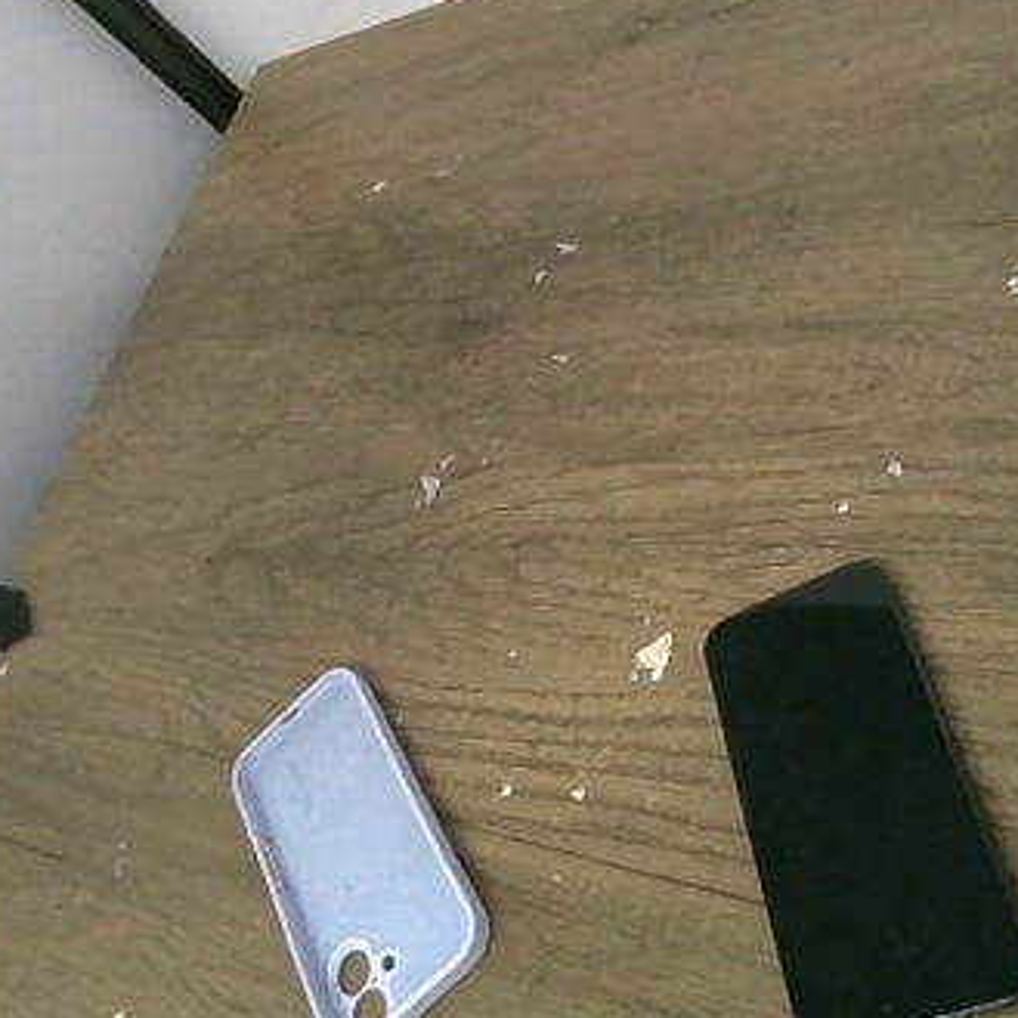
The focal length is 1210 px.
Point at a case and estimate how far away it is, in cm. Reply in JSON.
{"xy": [366, 883], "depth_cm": 47.6}
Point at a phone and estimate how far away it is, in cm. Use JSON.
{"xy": [895, 920], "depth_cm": 34.9}
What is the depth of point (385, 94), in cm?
80.7
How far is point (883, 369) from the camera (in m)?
0.460
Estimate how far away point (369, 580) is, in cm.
56.9
